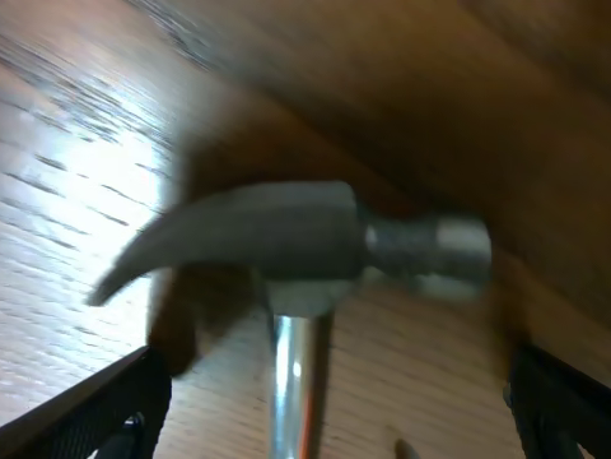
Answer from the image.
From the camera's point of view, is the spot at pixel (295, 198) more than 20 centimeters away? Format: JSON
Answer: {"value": false}
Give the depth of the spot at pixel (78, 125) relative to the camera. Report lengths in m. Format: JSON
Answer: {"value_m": 0.075}
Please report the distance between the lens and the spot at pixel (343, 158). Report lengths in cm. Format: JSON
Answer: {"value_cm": 7.4}
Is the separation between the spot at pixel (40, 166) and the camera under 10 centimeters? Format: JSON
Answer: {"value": true}
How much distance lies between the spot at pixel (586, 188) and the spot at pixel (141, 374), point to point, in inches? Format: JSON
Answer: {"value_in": 3.7}
